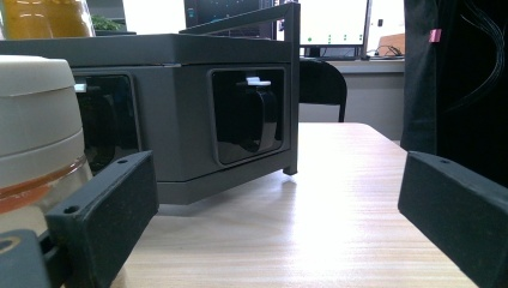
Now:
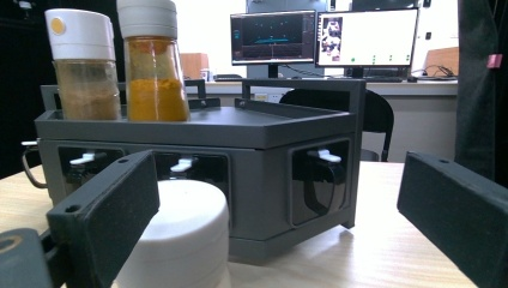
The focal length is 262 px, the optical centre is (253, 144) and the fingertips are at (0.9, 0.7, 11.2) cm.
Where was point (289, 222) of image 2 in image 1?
[215, 160]
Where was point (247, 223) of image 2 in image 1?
[161, 161]
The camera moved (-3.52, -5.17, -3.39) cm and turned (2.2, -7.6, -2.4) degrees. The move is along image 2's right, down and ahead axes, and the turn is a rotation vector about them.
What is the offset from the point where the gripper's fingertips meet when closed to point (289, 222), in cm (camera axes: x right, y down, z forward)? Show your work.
Same point in image 1: (215, 160)
Lens distortion: small
With the camera's turn undone = (215, 160) rotated by (-2.2, 7.6, 2.4) degrees = (249, 169)
Disparity in y = 169 - 222 = -53 px
Pixels from centre = 169 - 144 = 25 px
Depth = (focal length · move down - pixels from centre · move ahead) / disparity = (262 · (-5.17) - 25 · (-3.39)) / (-53) = (-1354.54 - (-84.75)) / (-53) = -1269.79 / (-53) = 24.0 cm
Right of the camera = (x - centre x) · depth / focal length = (289 - 253) · 24.0 / 262 = 3.3 cm
Down from the camera = (y - centre y) · depth / focal length = (222 - 144) · 24.0 / 262 = 7.1 cm
From the fingertips = (right, down, depth) - fingertips = (3.3, 7.1, 24.0) - (0.9, 0.7, 11.2) = (2.4, 6.4, 12.8) cm
Is that point where the fingertips would close? no
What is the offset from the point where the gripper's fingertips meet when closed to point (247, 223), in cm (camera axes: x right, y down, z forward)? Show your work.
Same point in image 1: (161, 161)
Lens distortion: small
With the camera's turn undone = (161, 161) rotated by (-2.2, 7.6, 2.4) degrees = (197, 167)
Disparity in y = 167 - 223 = -56 px
Pixels from centre = 167 - 144 = 23 px
Depth = (focal length · move down - pixels from centre · move ahead) / disparity = (262 · (-5.17) - 23 · (-3.39)) / (-56) = (-1354.54 - (-77.97)) / (-56) = -1276.57 / (-56) = 22.8 cm
Right of the camera = (x - centre x) · depth / focal length = (247 - 253) · 22.8 / 262 = -0.5 cm
Down from the camera = (y - centre y) · depth / focal length = (223 - 144) · 22.8 / 262 = 6.9 cm
From the fingertips = (right, down, depth) - fingertips = (-0.5, 6.9, 22.8) - (0.9, 0.7, 11.2) = (-1.4, 6.2, 11.6) cm
Is that point where the fingertips would close? no
